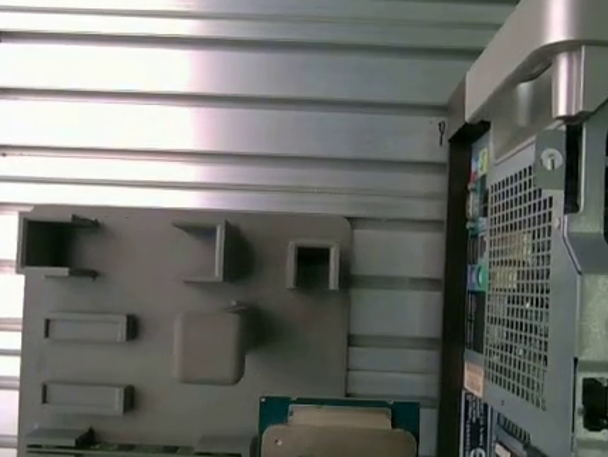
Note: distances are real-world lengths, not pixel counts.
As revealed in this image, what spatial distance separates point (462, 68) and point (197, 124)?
0.611 feet

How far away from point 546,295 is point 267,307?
18.7cm

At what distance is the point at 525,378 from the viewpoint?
0.259 meters

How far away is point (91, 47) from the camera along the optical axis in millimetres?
399

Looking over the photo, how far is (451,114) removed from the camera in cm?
37.2

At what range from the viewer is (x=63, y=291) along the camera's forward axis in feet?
1.230

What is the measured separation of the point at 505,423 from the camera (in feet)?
1.076

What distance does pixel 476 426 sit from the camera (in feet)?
1.156

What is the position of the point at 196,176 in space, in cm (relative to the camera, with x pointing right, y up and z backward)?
(-7.4, 3.5, -38.9)

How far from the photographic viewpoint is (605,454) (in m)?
0.204

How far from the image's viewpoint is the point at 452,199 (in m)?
0.367

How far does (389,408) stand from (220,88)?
0.289 m

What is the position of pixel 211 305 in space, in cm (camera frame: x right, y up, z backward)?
(-6.1, -5.2, -37.4)

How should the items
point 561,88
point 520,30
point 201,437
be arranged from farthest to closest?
point 201,437 → point 520,30 → point 561,88

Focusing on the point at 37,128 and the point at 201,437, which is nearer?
the point at 201,437

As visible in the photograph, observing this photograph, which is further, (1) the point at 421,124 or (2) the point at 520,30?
(1) the point at 421,124

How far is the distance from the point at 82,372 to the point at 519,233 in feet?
0.935
